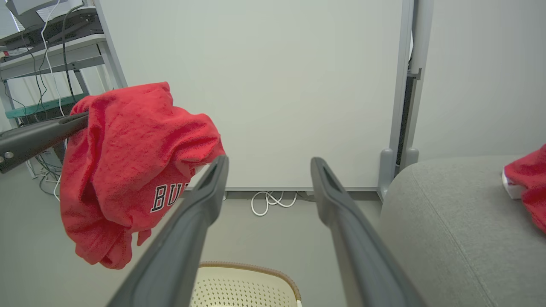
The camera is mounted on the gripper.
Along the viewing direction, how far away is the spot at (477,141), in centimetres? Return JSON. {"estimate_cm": 65.3}
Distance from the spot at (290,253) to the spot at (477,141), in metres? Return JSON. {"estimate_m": 0.710}
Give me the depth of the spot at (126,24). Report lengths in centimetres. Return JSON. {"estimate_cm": 70.6}
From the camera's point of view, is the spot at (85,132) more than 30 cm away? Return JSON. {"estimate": false}
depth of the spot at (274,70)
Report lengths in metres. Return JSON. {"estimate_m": 0.683}
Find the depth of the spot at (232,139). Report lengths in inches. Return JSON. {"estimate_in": 32.5}
